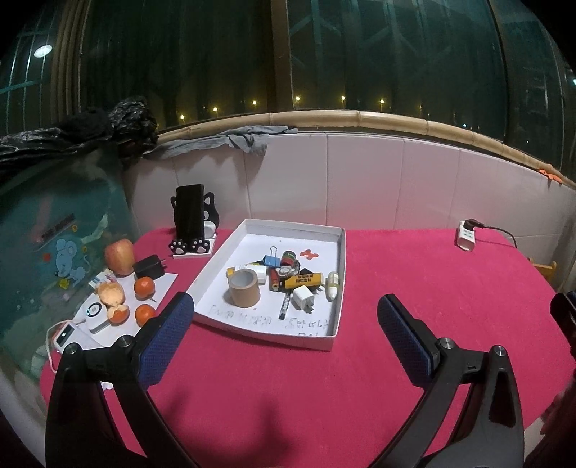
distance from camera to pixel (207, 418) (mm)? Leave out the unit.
195
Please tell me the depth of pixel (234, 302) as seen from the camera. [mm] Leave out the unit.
363
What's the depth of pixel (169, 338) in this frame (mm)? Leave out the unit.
77
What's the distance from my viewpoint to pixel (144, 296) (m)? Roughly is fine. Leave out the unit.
0.36
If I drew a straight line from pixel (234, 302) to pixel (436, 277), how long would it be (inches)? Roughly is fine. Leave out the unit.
16
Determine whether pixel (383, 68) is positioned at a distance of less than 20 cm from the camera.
no
